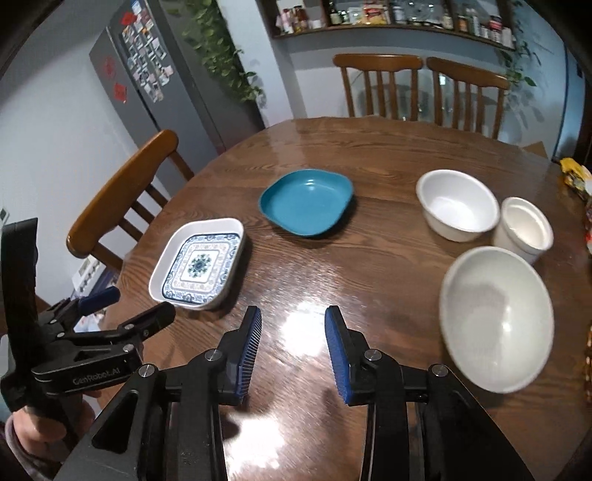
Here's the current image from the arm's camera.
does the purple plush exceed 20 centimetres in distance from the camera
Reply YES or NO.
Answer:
I'd need a view that shows the purple plush, and this one doesn't.
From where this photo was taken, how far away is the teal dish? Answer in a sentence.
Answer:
Along the camera's viewing axis, the teal dish is 35.1 centimetres out.
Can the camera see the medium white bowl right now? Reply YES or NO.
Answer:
YES
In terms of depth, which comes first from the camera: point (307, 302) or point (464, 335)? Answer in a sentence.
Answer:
Weighing point (307, 302) against point (464, 335) for camera distance, the nearer is point (464, 335).
